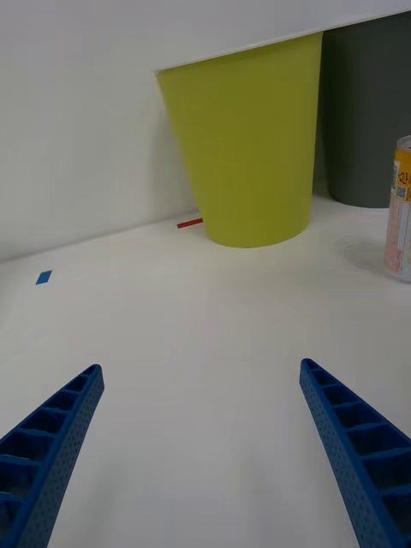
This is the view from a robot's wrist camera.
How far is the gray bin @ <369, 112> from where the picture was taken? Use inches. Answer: 16.4
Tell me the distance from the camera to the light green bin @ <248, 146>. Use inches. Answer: 14.9
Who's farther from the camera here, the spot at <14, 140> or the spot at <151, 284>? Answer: spot at <14, 140>
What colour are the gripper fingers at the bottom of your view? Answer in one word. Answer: Blue
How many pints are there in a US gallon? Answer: Eight pints
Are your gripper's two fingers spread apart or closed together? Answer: Spread apart
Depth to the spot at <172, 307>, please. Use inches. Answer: 14.8
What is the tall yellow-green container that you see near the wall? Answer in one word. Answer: Bin
